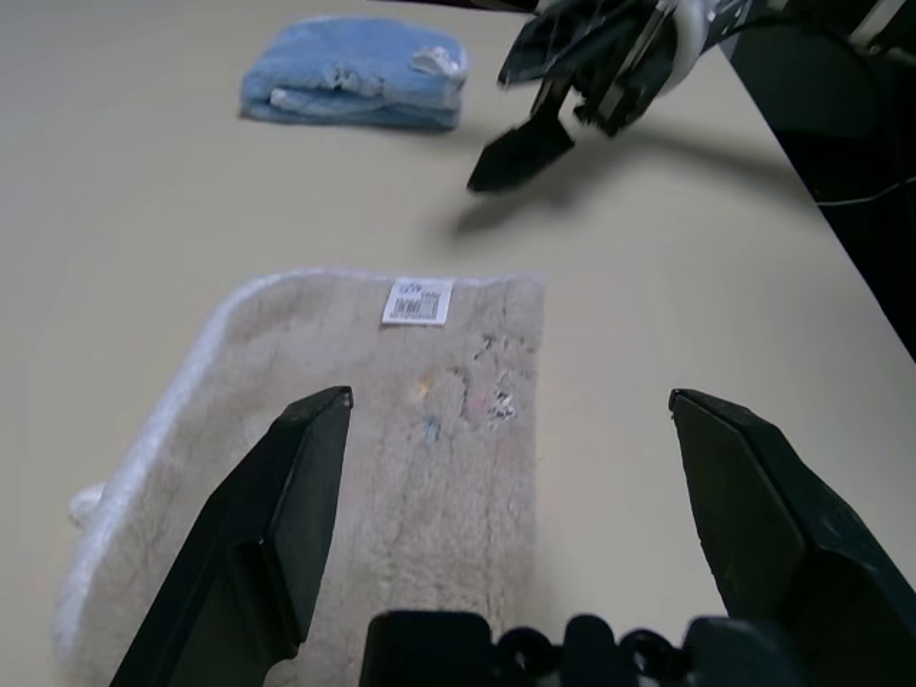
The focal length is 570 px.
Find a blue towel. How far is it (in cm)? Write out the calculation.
Position in the image: (335, 70)
Edge pixels: (253, 67), (465, 75)
Apparent span = sqrt((465 - 253)**2 + (75 - 67)**2) = 212 px
Physical span ~ 15.8 cm
Depth = focal length * physical span / apparent span = 570 * 15.8 / 212 = 42.5 cm
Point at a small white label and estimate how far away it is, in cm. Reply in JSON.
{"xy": [418, 301], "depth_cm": 28.1}
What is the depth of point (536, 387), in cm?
25.7
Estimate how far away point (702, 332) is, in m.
0.289
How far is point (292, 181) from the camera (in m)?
0.373
